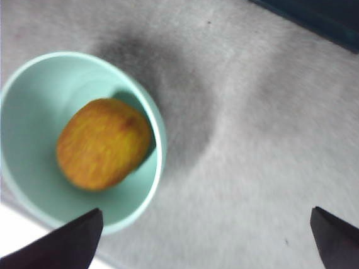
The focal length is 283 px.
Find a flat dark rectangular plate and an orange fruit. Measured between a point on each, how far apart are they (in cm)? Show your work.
Flat dark rectangular plate: at (343, 19), depth ~ 18.9 cm
Orange fruit: at (102, 143), depth ~ 19.4 cm
Gap in the image plane ~ 18.2 cm
Depth gap = 19.4 - 18.9 = 0.5 cm
Distance = sqrt(gap in the image plane**2 + depth gap**2) = sqrt(18.2**2 + 0.5**2) = 18.2 cm
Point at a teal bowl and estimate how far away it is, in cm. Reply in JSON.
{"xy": [38, 80], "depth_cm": 19.3}
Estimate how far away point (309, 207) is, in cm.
22.3
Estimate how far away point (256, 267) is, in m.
0.242
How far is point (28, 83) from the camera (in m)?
0.189
